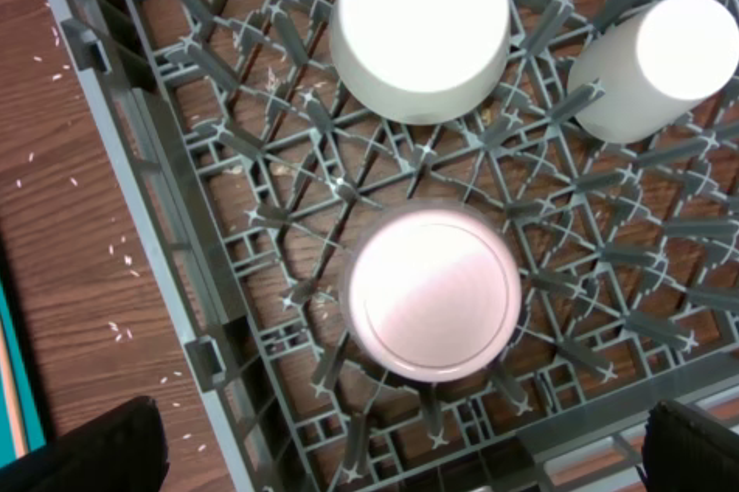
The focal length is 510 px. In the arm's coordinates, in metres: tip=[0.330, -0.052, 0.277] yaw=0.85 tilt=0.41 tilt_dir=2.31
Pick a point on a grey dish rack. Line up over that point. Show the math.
Grey dish rack: pixel (705, 242)
Going straight down, the gripper lands at: (388, 296)
Gap right in the picture ≈ 0.235 m
Gap up in the picture ≈ 0.028 m
Picture right, in the arm's axes = (cos(yaw), sin(yaw)) = (cos(0.85), sin(0.85)) = (0.660, 0.751)
Picture up, in the arm's axes = (-sin(yaw), cos(yaw)) = (-0.751, 0.660)
Move = gap right × picture right + gap up × picture up = 0.235 × (0.660, 0.751) + 0.028 × (-0.751, 0.660) = (0.134, 0.195) m
New position = tip + move = (0.330, -0.052) + (0.134, 0.195) = (0.464, 0.143) m
Distance to move = √(0.134² + 0.195²) = 0.237 m
Already lined up (within 0.02 m)? 0.237 ≥ 0.02, so no
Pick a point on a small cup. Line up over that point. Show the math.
Small cup: pixel (418, 13)
Going straight down, the gripper lands at: (388, 296)
Gap right in the picture ≈ 0.016 m
Gap up in the picture ≈ 0.158 m
Picture right, in the arm's axes = (cos(yaw), sin(yaw)) = (cos(0.85), sin(0.85)) = (0.660, 0.751)
Picture up, in the arm's axes = (-sin(yaw), cos(yaw)) = (-0.751, 0.660)
Move = gap right × picture right + gap up × picture up = 0.016 × (0.660, 0.751) + 0.158 × (-0.751, 0.660) = (-0.108, 0.116) m
New position = tip + move = (0.330, -0.052) + (-0.108, 0.116) = (0.222, 0.064) m
Distance to move = √((-0.108)² + 0.116²) = 0.158 m
Already lined up (within 0.02 m)? 0.158 ≥ 0.02, so no
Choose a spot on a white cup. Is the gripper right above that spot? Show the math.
White cup: pixel (663, 59)
Going straight down, the gripper lands at: (388, 296)
Gap right in the picture ≈ 0.143 m
Gap up in the picture ≈ 0.125 m
Picture right, in the arm's axes = (cos(yaw), sin(yaw)) = (cos(0.85), sin(0.85)) = (0.660, 0.751)
Picture up, in the arm's axes = (-sin(yaw), cos(yaw)) = (-0.751, 0.660)
Move = gap right × picture right + gap up × picture up = 0.143 × (0.660, 0.751) + 0.125 × (-0.751, 0.660) = (0.001, 0.190) m
New position = tip + move = (0.330, -0.052) + (0.001, 0.190) = (0.331, 0.138) m
Distance to move = √(0.001² + 0.190²) = 0.190 m
Lined up (within 0.02 m)? 0.190 ≥ 0.02, so no
